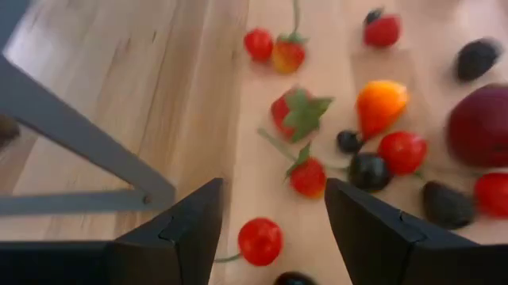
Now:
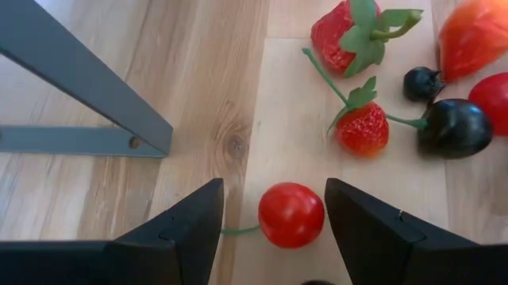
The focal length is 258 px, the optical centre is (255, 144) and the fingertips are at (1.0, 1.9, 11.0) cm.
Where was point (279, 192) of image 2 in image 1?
[252, 225]
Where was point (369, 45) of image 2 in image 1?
[304, 121]
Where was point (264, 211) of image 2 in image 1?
[242, 240]
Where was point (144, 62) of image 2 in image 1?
[152, 138]
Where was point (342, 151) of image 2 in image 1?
[296, 193]
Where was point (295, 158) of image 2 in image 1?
[263, 201]
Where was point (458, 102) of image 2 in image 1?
[367, 155]
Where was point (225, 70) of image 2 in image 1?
[211, 141]
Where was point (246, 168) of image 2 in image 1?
[229, 212]
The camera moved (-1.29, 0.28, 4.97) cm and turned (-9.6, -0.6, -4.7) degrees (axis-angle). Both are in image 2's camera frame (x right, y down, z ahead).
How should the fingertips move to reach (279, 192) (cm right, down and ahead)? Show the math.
Same point in image 1: (252, 225)
Lens distortion: small
With the camera's turn undone = (252, 225) rotated by (9.6, 0.6, 4.7) degrees = (250, 179)
Shift in x = 250 − 279 = -29 px
Pixels from centre = 250 − 255 = -5 px
Depth = (focal length × move right − pixels from centre × move ahead) / shift = (258 × (-1.29) − (-5) × 4.97) / (-29) = (-332.82 − (-24.85)) / (-29) = -307.97 / (-29) = 10.6 cm
Right of the camera = (x − centre x) × depth / focal length = (279 − 255) × 10.6 / 258 = 1.0 cm
Down from the camera = (y − centre y) × depth / focal length = (192 − 144) × 10.6 / 258 = 2.0 cm
From the fingertips = (right, down, depth) − fingertips = (1.0, 2.0, 10.6) − (1.0, 1.9, 11.0) = (0.0, 0.1, -0.4) cm
Would closing now pinch that exact spot? yes
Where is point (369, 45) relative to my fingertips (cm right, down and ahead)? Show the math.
Same point in image 1: (304, 121)
Lens distortion: small
With the camera's turn undone = (304, 121) rotated by (9.6, 0.6, 4.7) degrees = (312, 81)
Shift in x = 312 − 369 = -57 px
Pixels from centre = 312 − 255 = 57 px
Depth = (focal length × move right − pixels from centre × move ahead) / shift = (258 × (-1.29) − 57 × 4.97) / (-57) = (-332.82 − 283.29) / (-57) = -616.11 / (-57) = 10.8 cm
Right of the camera = (x − centre x) × depth / focal length = (369 − 255) × 10.8 / 258 = 4.8 cm
Down from the camera = (y − centre y) × depth / focal length = (45 − 144) × 10.8 / 258 = -4.1 cm
From the fingertips = (right, down, depth) − fingertips = (4.8, -4.1, 10.8) − (1.0, 1.9, 11.0) = (3.8, -6.0, -0.2) cm
Would closing now pinch that exact spot? no
